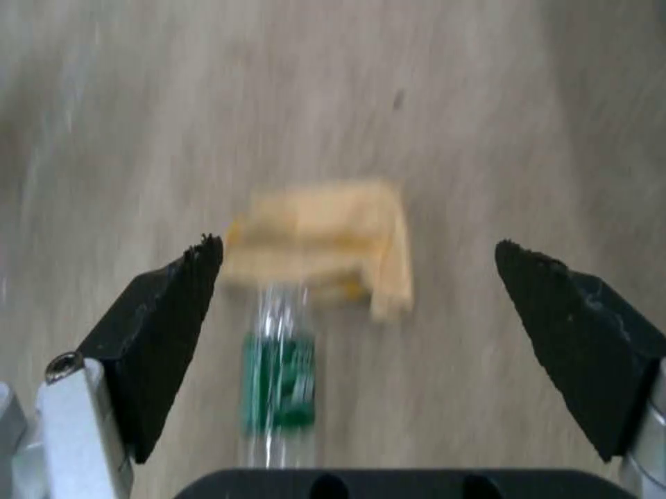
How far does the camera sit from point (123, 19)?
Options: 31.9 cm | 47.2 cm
47.2 cm
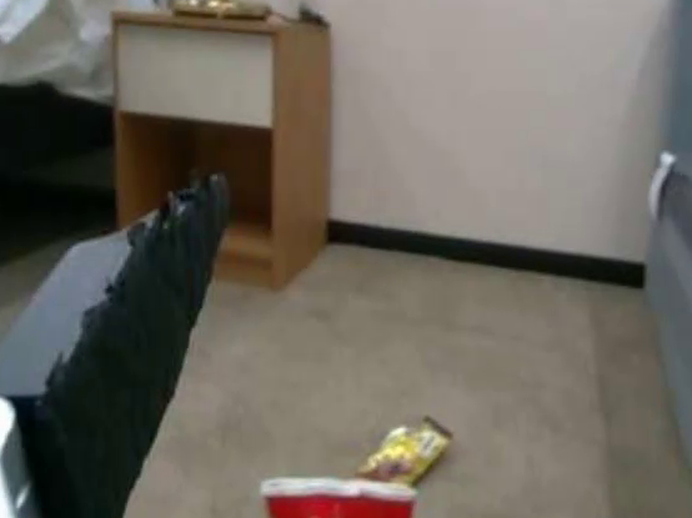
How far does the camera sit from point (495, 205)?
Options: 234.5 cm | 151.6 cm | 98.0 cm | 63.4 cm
151.6 cm
